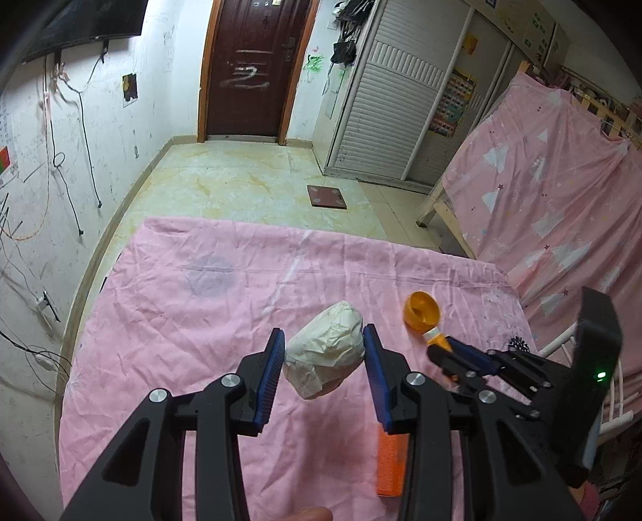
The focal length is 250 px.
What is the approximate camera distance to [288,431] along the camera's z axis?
0.153 meters

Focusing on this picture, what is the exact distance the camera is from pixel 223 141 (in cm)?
203.9

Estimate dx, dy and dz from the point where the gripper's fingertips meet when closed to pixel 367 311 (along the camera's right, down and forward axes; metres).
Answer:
(0.045, 0.004, 0.112)

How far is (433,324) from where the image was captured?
0.761 ft

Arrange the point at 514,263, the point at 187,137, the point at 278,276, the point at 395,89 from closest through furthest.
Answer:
the point at 278,276, the point at 514,263, the point at 395,89, the point at 187,137

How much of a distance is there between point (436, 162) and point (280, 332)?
98.12 inches

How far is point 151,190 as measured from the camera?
1.380 meters

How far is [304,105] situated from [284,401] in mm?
2452

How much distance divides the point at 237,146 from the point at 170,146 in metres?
0.695

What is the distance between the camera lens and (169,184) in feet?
4.794

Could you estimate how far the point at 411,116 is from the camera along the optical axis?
1.603 metres

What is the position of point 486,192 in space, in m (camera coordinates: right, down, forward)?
(0.990, -0.488, 1.186)

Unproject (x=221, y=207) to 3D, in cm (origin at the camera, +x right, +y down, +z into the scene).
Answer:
(-63.5, -41.4, 142.3)

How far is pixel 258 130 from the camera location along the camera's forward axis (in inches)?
82.73

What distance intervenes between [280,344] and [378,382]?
5.0 centimetres

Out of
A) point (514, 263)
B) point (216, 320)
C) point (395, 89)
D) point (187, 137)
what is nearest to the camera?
point (216, 320)

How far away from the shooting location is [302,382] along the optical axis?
11.3 cm

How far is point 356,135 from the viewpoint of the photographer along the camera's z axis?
171.2 centimetres

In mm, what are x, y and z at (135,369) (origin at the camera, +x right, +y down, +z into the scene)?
(-151, 78, 145)

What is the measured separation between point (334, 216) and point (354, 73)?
3.526ft

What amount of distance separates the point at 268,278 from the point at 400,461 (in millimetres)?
200

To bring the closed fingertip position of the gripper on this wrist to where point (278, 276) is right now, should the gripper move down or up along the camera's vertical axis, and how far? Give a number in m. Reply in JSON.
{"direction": "up", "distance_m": 0.032}

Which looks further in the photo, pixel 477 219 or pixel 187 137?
pixel 187 137

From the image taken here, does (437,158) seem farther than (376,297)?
Yes

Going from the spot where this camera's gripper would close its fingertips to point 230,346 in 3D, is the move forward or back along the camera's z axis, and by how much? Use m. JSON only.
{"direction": "forward", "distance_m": 0.054}

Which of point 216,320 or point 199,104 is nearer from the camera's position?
point 216,320

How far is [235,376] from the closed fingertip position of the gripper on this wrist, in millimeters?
60
